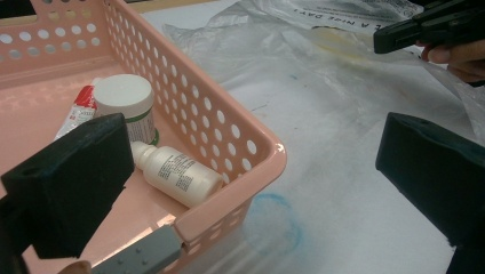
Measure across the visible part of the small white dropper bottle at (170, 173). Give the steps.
Real span ≈ 2.8 cm
Endpoints: (162, 189), (182, 153)
Span in pixels = √((182 - 162)² + (189 - 153)²) = 41 px
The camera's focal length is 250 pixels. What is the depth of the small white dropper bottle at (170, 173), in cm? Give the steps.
Depth = focal length × real span / span in pixels = 250 × 2.8 / 41 = 17.1 cm
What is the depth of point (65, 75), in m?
0.267
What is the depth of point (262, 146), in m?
0.133
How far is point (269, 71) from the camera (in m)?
0.326
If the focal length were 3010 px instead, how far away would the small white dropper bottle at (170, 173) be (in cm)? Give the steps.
Depth = focal length × real span / span in pixels = 3010 × 2.8 / 41 = 205.6 cm
